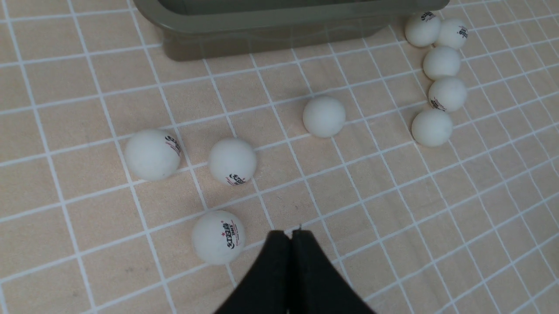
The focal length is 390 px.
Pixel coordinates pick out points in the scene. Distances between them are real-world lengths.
Prompt: how far apart the spot at (x=223, y=113) and the spot at (x=408, y=120)
Response: approx. 21.3 centimeters

Prompt: What's the camera-distance offset of the spot at (x=491, y=185) beyond the spot at (x=223, y=113)?
Response: approx. 9.6 centimeters

Prompt: What's the difference between how far the spot at (x=383, y=214) is and how far the spot at (x=118, y=267) is from the camera?
Response: approx. 10.0 centimeters

